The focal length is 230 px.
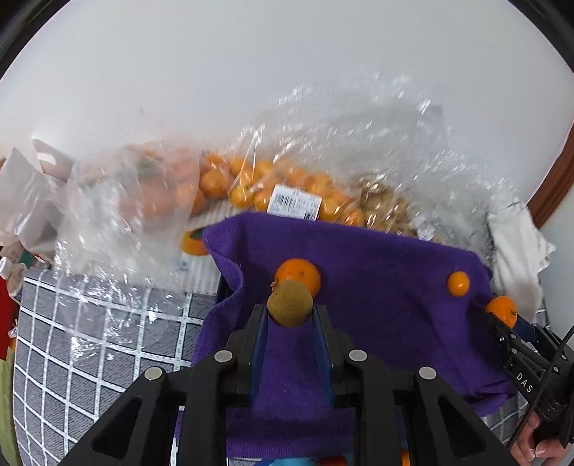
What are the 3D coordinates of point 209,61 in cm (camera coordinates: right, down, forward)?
(-9.8, -22.1, 22.5)

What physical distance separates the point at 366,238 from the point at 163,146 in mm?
274

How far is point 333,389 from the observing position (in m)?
0.063

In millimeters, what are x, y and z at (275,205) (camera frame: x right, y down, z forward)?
(-13, -32, 266)

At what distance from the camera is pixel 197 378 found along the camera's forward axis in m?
0.060

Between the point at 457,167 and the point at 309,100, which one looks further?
the point at 457,167

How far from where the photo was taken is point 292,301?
11.0 centimetres

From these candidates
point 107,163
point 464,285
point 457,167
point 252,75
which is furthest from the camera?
point 457,167

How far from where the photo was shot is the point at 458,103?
24.4 centimetres

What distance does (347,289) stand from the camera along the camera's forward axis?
8.88 inches

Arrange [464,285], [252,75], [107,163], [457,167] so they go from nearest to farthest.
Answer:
[107,163] → [464,285] → [252,75] → [457,167]

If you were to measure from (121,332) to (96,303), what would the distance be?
4.3 cm

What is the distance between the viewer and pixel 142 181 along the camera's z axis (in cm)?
20.6

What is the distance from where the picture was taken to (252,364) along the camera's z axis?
0.072 meters

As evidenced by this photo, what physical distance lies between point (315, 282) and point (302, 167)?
0.149 metres

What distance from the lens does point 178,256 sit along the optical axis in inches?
8.47

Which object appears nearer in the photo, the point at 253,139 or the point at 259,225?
the point at 259,225

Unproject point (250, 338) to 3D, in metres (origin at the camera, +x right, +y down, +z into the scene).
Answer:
(-0.015, 0.042, 0.085)

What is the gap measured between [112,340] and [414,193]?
0.392 metres

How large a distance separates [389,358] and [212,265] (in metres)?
0.200

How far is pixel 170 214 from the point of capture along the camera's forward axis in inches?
8.30

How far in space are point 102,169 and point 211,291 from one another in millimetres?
185

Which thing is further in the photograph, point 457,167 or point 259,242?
point 457,167
